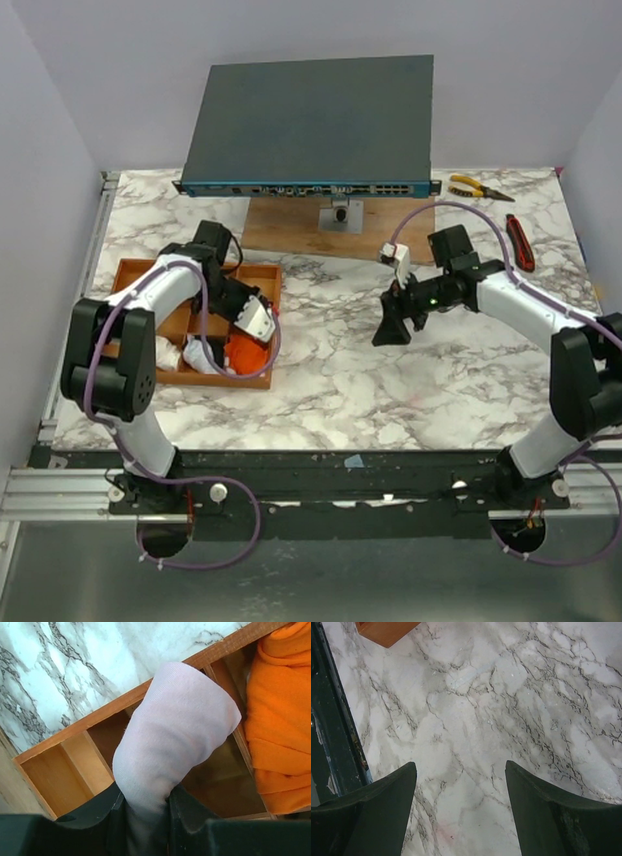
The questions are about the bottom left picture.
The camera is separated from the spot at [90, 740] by 6 inches.
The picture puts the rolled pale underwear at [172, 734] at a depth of 4 inches.
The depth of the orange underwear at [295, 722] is 4 inches.
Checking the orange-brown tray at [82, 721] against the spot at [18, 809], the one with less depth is the orange-brown tray at [82, 721].
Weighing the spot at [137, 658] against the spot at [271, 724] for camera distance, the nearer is the spot at [271, 724].
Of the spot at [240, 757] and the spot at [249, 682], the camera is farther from the spot at [240, 757].
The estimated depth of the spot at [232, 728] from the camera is 4 inches.
